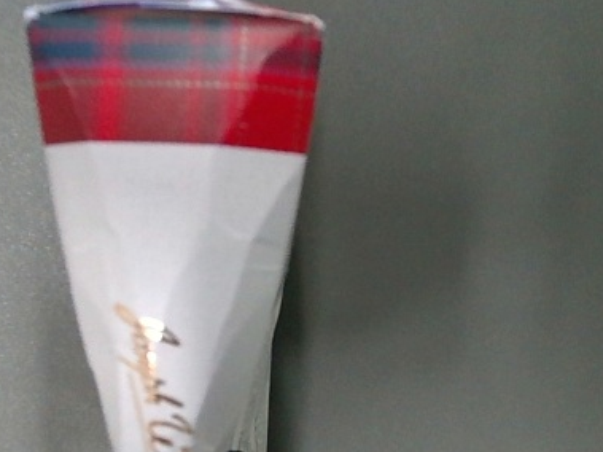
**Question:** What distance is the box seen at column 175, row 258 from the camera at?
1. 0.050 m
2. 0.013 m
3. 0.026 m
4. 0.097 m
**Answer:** 4.

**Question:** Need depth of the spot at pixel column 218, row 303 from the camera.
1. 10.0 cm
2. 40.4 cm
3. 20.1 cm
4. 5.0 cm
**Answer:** 1.

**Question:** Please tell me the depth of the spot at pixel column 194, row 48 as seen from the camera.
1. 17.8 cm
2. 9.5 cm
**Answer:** 2.

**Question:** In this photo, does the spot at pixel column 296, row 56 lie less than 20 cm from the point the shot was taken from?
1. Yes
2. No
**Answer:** 1.

